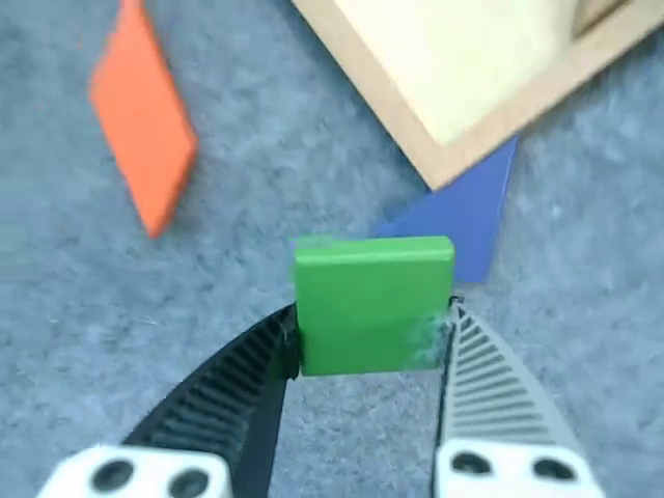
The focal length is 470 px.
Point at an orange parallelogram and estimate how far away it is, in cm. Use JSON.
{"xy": [141, 125], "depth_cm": 15.4}
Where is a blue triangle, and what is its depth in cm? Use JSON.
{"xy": [457, 213], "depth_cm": 15.5}
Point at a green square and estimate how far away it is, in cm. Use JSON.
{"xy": [374, 303], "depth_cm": 11.7}
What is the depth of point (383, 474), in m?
0.18
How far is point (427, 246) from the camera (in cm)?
11.6
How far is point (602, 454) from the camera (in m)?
0.17
